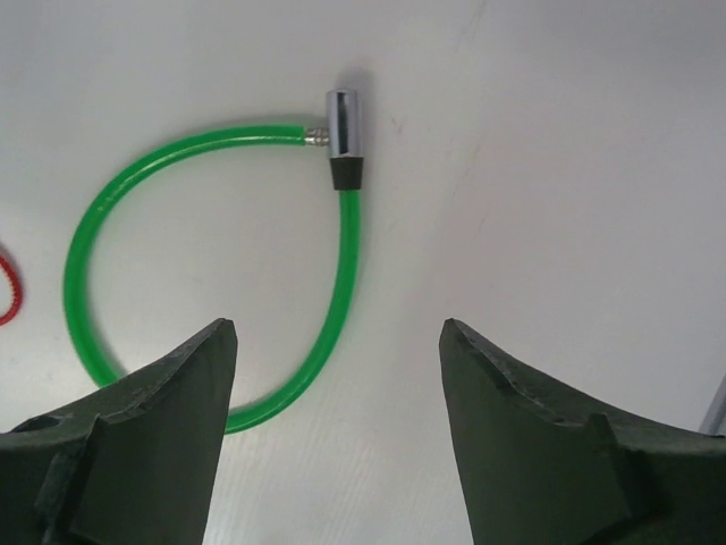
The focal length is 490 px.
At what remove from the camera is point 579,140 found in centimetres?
30.1

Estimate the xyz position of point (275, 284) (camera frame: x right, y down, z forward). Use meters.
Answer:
(-0.058, 0.008, 0.323)

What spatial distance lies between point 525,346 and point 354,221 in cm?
13.9

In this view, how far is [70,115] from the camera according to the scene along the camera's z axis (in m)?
0.31

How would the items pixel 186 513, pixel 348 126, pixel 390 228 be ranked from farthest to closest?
pixel 390 228
pixel 348 126
pixel 186 513

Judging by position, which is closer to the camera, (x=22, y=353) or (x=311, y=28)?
(x=311, y=28)

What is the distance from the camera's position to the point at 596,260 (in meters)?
0.31

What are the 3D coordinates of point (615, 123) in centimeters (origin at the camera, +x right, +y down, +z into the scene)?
(15.2, -9.0, 29.9)

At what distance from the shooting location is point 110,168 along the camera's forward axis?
315 mm

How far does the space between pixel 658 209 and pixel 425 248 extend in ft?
0.47

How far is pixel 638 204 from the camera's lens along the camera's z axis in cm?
30.6

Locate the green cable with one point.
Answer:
[86, 243]

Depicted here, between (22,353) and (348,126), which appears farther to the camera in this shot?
(22,353)

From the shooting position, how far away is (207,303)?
0.33 meters

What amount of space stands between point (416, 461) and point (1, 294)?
12.38 inches

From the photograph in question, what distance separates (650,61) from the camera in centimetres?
29.3

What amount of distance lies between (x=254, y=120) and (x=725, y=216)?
0.975ft

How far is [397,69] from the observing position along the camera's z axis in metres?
0.30
